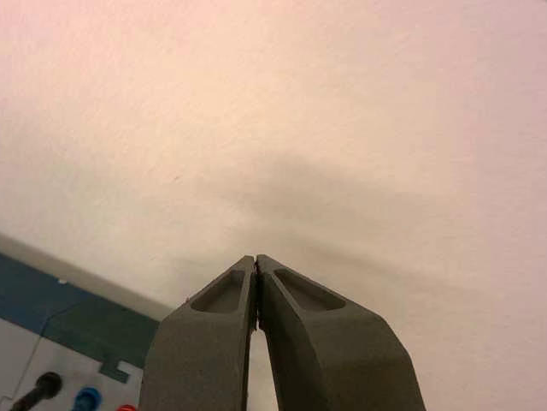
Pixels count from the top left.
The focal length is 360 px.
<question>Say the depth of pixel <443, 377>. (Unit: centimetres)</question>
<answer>29.6cm from the camera.</answer>
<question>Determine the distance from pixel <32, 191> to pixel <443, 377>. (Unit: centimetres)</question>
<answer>About 35.3cm, straight-line.</answer>
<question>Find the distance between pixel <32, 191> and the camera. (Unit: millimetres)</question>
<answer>Around 266mm.</answer>
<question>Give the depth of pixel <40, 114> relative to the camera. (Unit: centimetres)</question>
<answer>Maybe 27.1cm.</answer>
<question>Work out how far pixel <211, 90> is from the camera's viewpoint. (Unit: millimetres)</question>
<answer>It's about 290mm away.</answer>
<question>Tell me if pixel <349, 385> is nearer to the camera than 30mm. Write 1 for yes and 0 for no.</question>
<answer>0</answer>
